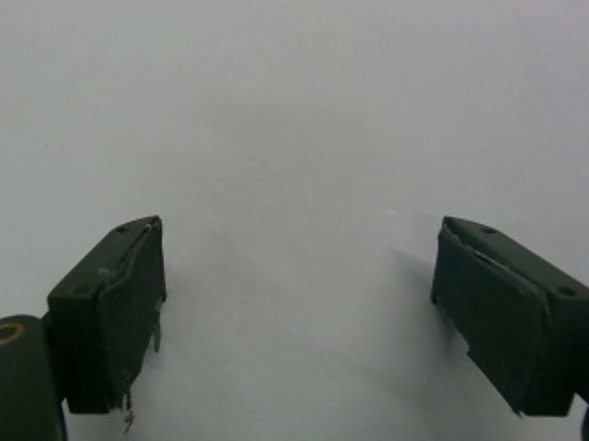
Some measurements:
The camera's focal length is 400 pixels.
[INFO] farther from viewpoint the spot at pixel (516,144) vs the spot at pixel (260,201): the spot at pixel (516,144)
[INFO] the spot at pixel (577,258) camera range: 0.14 metres
[INFO] depth order the spot at pixel (293,45) vs the spot at pixel (177,265) - farther: the spot at pixel (293,45)
[INFO] the spot at pixel (582,113) camera range: 0.17 metres
[INFO] the spot at pixel (569,193) depth: 0.15 metres
